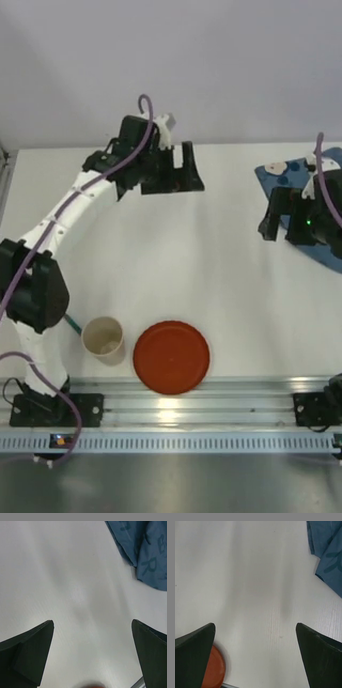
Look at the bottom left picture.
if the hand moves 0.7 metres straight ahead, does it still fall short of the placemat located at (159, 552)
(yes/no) no
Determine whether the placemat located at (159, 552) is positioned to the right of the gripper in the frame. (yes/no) yes
